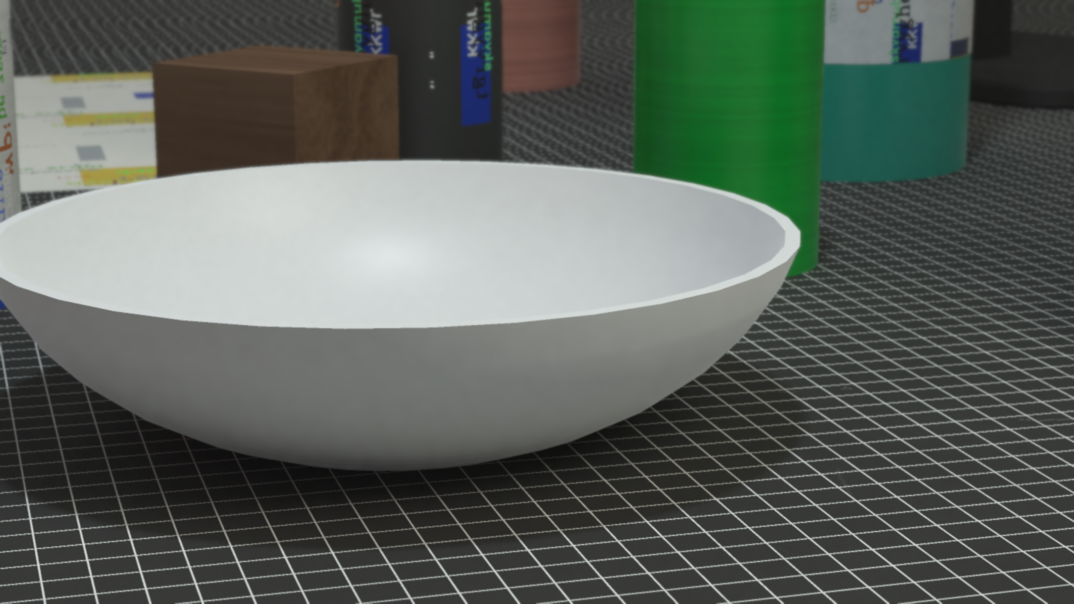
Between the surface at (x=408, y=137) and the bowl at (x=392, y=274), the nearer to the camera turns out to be the bowl at (x=392, y=274).
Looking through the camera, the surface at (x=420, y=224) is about 51.8 centimeters away.
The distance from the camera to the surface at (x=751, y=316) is 41.1 centimeters.
